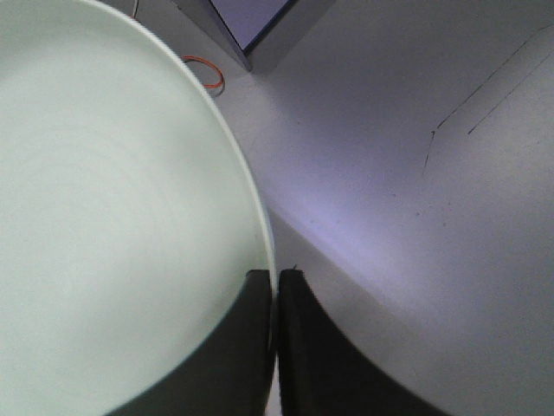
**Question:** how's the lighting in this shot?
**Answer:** dim, with a soft purplish glow

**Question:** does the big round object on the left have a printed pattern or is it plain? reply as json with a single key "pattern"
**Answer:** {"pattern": "plain"}

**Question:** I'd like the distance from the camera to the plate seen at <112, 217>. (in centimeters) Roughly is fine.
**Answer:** Around 16 cm.

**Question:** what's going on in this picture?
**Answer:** a big pale, rounded object like a plate fills the left side, with a dark gripper-like shape at the bottom and a dim greyish-purple surface behind.

